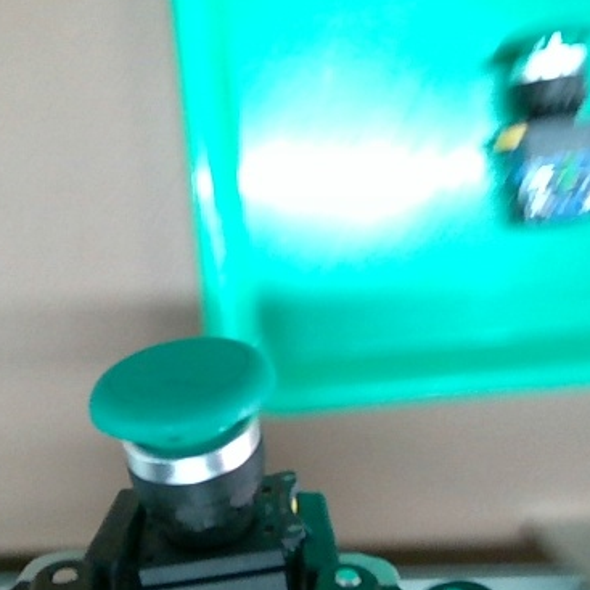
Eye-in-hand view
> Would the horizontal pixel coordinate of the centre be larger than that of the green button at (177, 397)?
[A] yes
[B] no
A
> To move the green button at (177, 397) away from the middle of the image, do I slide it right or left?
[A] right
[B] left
B
